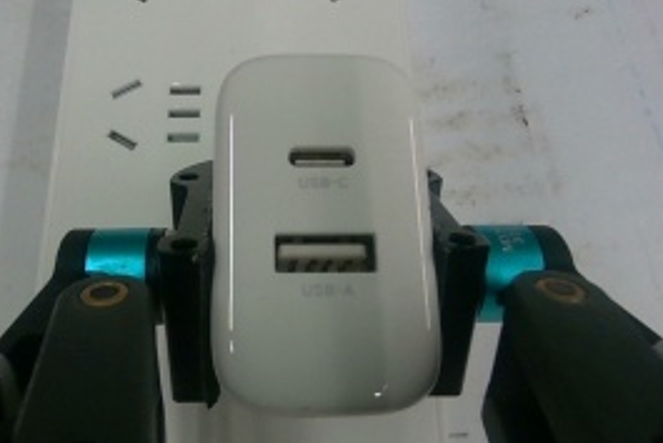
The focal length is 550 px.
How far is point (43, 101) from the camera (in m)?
0.164
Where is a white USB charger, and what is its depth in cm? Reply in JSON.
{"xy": [323, 229], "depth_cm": 8.6}
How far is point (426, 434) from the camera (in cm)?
10.8
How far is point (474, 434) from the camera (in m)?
0.137
